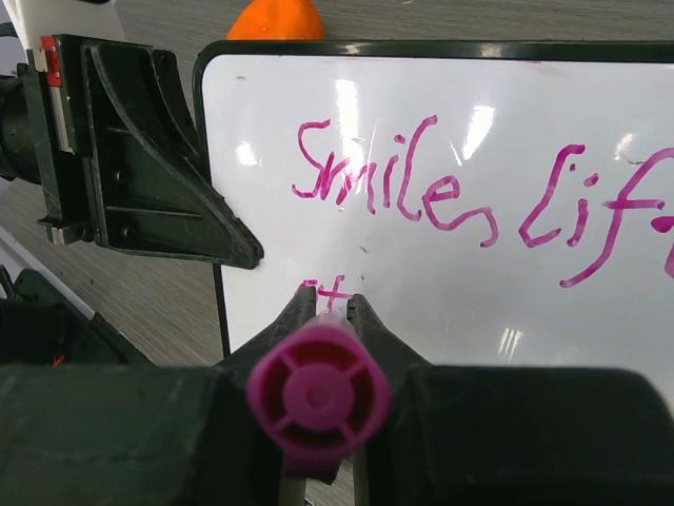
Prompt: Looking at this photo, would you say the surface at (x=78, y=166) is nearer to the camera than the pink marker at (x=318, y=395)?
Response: no

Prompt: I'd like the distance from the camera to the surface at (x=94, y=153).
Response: 0.195 metres

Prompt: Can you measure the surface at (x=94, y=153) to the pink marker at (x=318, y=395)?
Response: 0.195 metres

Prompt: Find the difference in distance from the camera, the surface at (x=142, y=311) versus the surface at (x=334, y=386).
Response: 0.317 metres

